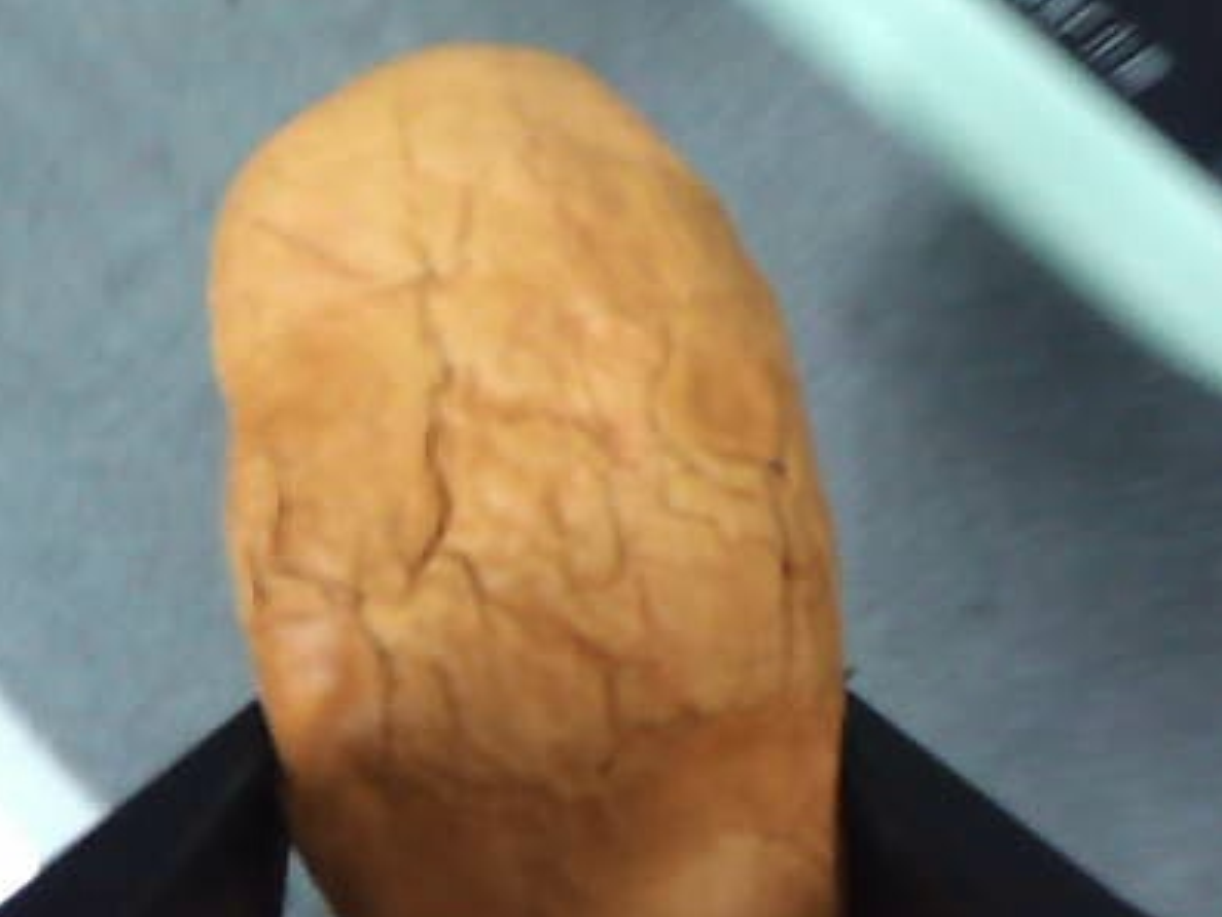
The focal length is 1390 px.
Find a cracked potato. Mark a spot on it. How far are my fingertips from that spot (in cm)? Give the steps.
Where the fingertips would meet: pixel (557, 737), depth ≈ 12.3 cm
Cracked potato: pixel (523, 563), depth ≈ 10.3 cm
Forward = object depth - fingertip depth = 10.3 - 12.3 = -2.0 cm
Right of the fingertips ≈ -0.3 cm
Down from the fingertips ≈ -1.8 cm
Total distance = √(forward² + right² + down²) = √((-2.0)² + (-0.3)² + (-1.8)²) = 2.7 cm
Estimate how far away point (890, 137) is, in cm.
27.9
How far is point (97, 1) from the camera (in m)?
0.308
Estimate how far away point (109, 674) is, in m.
0.296
